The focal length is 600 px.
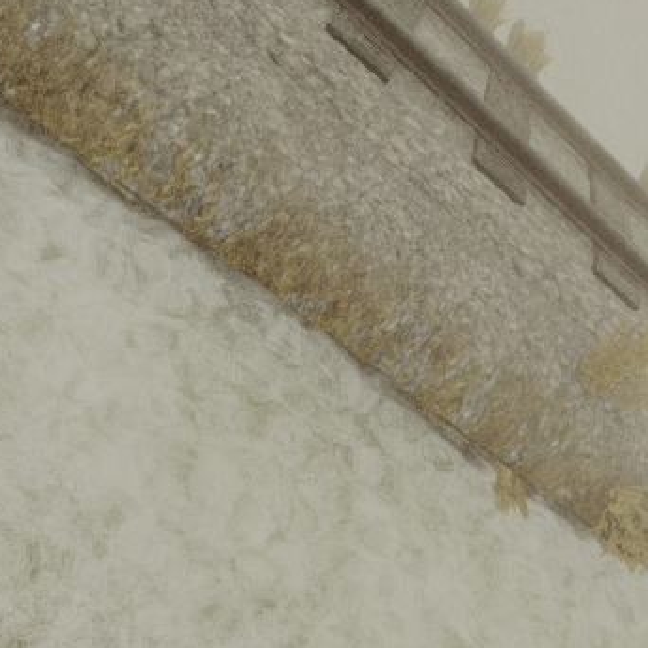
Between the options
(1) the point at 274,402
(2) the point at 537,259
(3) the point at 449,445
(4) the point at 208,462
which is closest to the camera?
(4) the point at 208,462

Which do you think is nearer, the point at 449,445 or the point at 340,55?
the point at 449,445

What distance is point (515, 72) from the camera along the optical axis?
20.1 feet

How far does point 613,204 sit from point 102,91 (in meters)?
4.94

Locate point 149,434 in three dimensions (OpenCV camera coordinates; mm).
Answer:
(-989, 646, 3444)

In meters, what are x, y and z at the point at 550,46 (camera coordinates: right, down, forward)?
(5.24, -6.28, 14.28)

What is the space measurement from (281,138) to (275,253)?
2.27 feet

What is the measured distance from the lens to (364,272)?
377 centimetres

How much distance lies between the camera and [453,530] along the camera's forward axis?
4121mm

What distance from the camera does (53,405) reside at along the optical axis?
3228 millimetres

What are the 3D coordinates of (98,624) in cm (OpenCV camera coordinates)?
(-105, 142, 276)

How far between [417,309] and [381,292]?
262mm

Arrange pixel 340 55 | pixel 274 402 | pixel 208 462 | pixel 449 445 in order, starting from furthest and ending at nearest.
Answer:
pixel 340 55 → pixel 449 445 → pixel 274 402 → pixel 208 462

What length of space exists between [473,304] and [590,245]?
193 cm

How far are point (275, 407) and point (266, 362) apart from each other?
295 mm

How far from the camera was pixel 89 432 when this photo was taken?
3254mm

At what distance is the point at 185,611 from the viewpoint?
2997mm

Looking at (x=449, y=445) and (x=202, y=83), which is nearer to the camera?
(x=202, y=83)

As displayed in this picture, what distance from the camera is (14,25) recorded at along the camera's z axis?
3.35 metres

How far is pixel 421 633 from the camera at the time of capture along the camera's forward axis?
3.70 metres

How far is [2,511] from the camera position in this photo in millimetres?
2813

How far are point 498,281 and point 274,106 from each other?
1917 mm
